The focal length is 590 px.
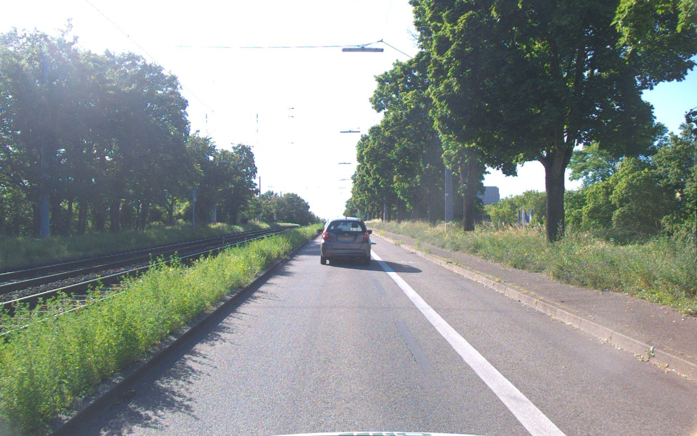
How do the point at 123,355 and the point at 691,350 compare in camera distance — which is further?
the point at 691,350

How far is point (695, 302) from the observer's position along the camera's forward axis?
9.02 m

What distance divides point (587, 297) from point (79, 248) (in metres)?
19.1

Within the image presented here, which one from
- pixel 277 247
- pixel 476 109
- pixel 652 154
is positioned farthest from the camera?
pixel 652 154

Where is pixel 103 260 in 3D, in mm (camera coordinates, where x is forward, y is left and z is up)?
(21684, 9265, -1627)

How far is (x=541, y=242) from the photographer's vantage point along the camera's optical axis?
19.3 meters

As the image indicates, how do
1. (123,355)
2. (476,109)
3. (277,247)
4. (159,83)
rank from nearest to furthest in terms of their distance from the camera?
(123,355)
(476,109)
(277,247)
(159,83)

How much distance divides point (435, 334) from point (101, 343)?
429 cm

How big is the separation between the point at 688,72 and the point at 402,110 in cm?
2819

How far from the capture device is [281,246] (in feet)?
66.3

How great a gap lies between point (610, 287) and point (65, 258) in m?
17.7

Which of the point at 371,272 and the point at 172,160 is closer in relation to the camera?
the point at 371,272

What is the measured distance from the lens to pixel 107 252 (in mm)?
24196

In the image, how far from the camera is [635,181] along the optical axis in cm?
5444

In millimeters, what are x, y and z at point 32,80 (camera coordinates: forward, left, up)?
(34532, 18976, 7490)

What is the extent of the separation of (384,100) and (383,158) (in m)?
4.05

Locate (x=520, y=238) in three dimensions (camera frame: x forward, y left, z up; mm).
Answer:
(19752, -5607, -766)

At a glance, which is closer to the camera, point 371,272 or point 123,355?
point 123,355

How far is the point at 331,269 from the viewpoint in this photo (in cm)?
1706

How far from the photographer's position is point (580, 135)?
53.7 feet

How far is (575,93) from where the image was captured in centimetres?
1672

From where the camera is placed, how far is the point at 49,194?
118 ft

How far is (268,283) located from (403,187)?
42654 millimetres
